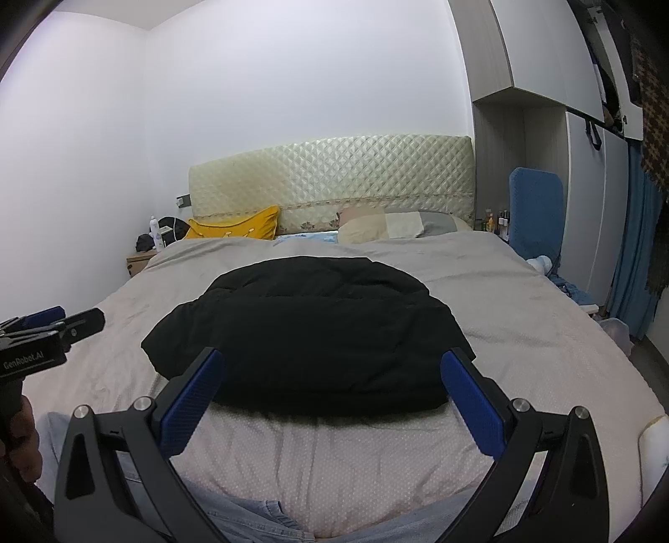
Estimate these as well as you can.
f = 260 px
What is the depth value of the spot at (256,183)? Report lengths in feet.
4.5 feet
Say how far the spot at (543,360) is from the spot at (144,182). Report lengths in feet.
7.6 feet
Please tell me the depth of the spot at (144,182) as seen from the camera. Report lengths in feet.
4.8 feet
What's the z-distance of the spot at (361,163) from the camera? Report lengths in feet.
4.1 feet
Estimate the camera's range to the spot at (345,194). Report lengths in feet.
4.4 feet
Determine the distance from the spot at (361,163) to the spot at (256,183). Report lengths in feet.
2.0 feet
